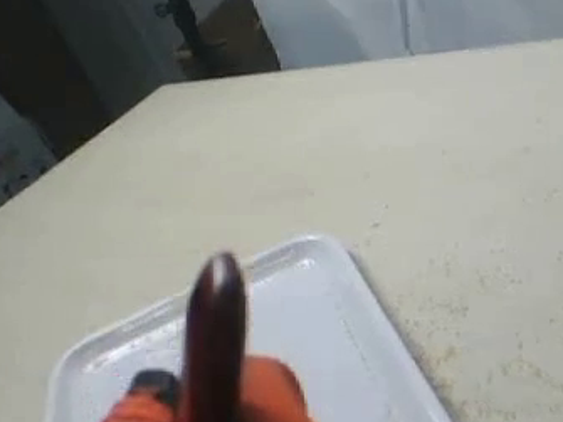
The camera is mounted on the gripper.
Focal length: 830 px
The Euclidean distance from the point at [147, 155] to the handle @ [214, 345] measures 29 inches.
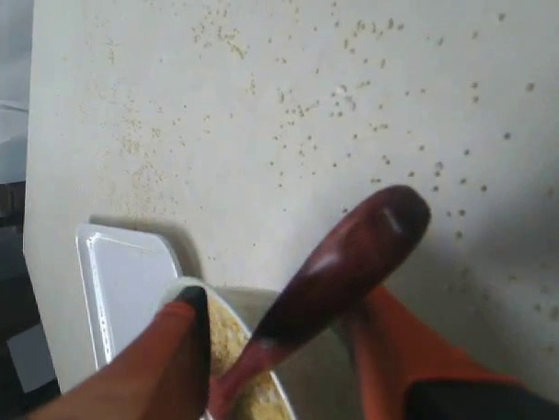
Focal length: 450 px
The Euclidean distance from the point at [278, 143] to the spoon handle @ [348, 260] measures 5 inches.
